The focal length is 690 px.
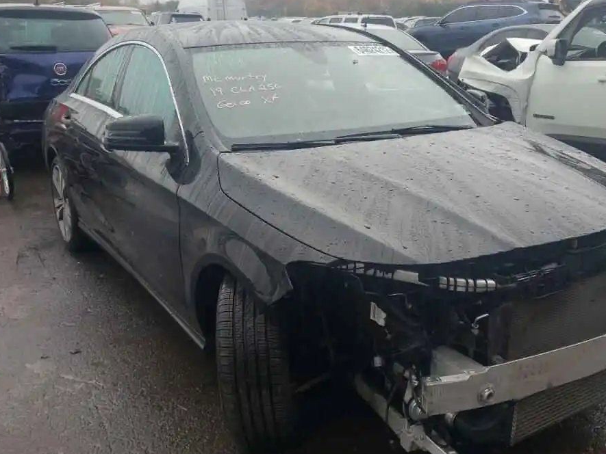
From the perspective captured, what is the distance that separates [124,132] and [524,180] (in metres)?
1.76

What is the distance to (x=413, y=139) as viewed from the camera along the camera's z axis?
10.9 feet

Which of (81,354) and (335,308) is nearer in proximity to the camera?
(335,308)

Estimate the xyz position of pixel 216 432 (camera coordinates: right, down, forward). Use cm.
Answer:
(-39, 93, 313)

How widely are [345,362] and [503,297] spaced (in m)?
0.69

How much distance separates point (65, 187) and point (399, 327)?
12.2 feet

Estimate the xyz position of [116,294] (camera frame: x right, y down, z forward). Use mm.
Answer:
(-1261, 461, 4759)

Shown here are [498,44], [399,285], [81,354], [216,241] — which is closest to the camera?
[399,285]

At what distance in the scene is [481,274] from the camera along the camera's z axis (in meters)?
2.31

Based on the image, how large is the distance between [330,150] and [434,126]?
731mm

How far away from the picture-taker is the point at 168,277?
11.2ft

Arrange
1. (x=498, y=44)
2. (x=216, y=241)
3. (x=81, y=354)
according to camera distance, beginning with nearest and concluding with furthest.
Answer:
(x=216, y=241)
(x=81, y=354)
(x=498, y=44)

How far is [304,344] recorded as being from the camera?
2728mm

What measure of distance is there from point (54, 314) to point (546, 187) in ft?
10.4

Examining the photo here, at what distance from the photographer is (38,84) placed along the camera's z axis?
7827 mm

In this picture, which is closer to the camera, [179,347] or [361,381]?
[361,381]

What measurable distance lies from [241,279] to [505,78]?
5.46 metres

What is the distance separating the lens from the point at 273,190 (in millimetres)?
2710

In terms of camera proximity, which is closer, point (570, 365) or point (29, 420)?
point (570, 365)

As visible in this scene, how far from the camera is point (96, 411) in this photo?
132 inches

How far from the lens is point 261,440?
279cm

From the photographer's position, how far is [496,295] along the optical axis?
2.28m

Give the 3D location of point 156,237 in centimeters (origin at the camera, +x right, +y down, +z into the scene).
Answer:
(-73, 5, 349)
